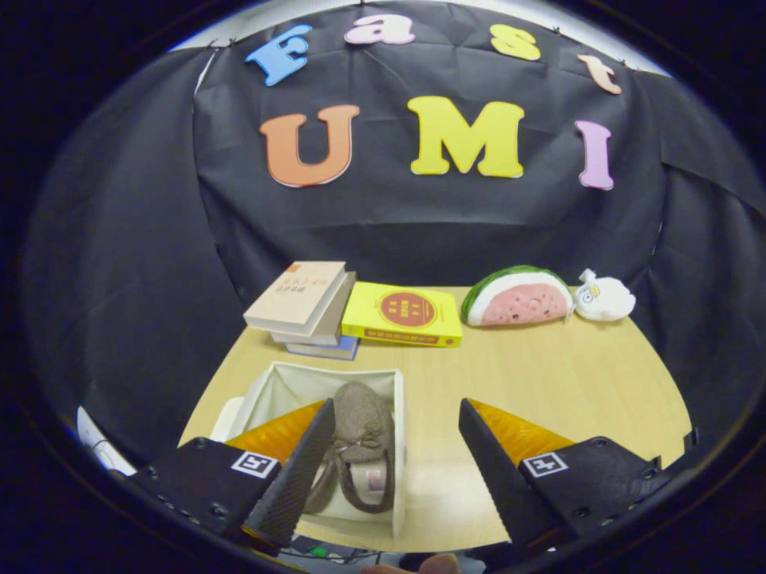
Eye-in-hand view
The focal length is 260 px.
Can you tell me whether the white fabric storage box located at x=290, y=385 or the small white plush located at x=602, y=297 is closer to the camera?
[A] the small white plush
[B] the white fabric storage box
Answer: B
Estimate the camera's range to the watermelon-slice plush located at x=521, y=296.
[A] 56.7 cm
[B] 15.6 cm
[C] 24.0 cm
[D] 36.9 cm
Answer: A
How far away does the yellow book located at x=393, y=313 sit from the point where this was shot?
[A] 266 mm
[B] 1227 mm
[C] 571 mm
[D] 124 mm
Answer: C
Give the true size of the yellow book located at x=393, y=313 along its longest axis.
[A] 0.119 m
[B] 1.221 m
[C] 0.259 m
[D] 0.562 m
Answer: C
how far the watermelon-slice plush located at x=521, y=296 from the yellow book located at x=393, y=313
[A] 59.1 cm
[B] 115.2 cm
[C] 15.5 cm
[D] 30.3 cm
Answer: D
